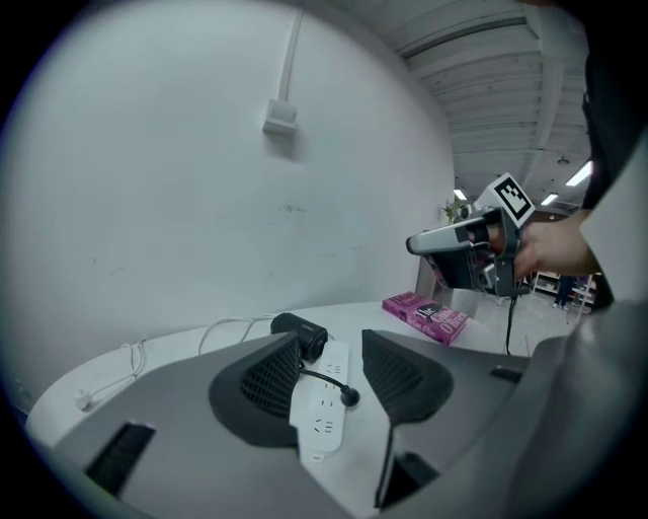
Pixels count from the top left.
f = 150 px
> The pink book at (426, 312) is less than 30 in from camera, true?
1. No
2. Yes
2
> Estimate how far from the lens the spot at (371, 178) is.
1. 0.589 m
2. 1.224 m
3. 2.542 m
1
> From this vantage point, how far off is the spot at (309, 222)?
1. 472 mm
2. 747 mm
1
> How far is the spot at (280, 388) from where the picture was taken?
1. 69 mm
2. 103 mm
1
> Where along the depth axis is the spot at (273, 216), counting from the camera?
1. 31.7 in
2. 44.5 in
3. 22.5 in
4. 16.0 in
4
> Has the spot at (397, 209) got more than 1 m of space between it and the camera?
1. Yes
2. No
2
